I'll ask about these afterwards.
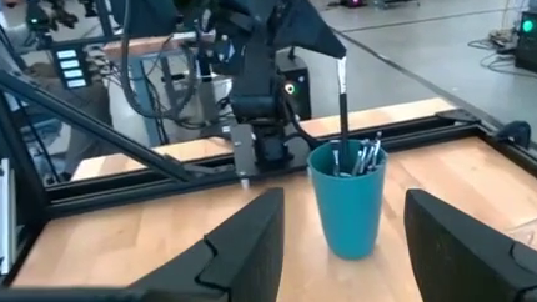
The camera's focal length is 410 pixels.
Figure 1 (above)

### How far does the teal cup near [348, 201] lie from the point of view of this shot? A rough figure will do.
42 centimeters

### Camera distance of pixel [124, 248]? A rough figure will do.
56 centimeters

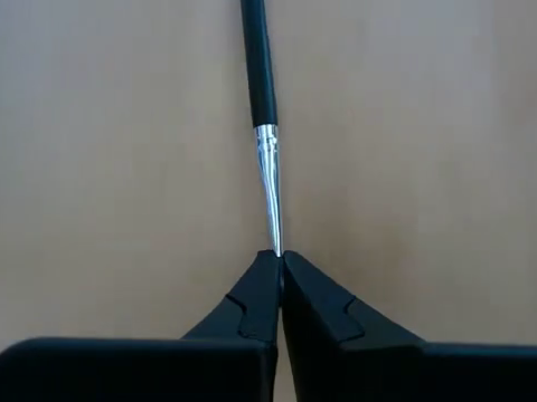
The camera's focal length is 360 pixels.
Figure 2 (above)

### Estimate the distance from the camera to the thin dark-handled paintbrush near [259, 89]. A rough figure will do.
12 centimeters

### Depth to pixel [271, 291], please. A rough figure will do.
8 centimeters

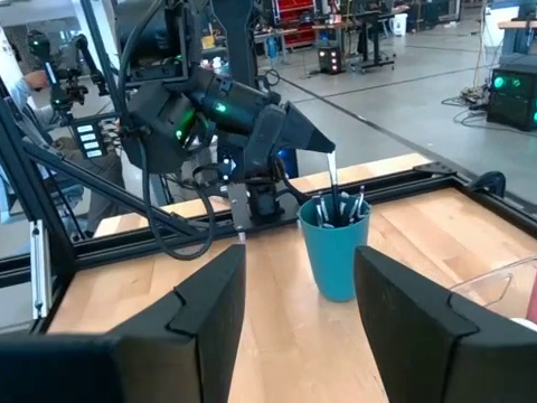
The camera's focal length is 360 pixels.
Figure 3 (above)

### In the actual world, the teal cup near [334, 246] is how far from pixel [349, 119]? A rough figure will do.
383 centimeters

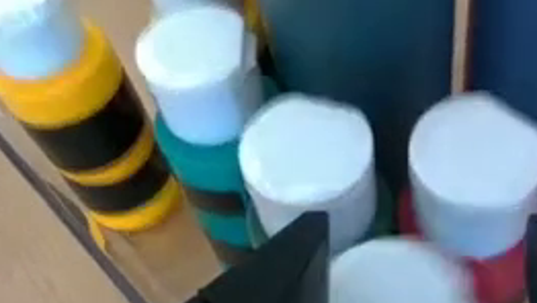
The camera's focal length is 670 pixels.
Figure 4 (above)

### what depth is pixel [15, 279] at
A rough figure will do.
25 centimeters

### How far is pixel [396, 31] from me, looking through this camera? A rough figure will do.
15 centimeters

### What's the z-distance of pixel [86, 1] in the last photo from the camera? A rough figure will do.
34 centimeters

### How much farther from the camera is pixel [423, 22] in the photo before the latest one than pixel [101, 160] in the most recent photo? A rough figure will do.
577 centimeters

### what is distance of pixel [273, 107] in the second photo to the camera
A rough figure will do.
12 centimeters

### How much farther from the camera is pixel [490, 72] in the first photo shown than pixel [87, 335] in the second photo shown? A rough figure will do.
320 centimeters

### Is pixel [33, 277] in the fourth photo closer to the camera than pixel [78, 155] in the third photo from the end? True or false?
false

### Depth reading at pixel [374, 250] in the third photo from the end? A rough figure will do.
11 centimeters

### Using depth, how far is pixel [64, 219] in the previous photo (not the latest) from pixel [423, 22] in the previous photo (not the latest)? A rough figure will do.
679 centimeters

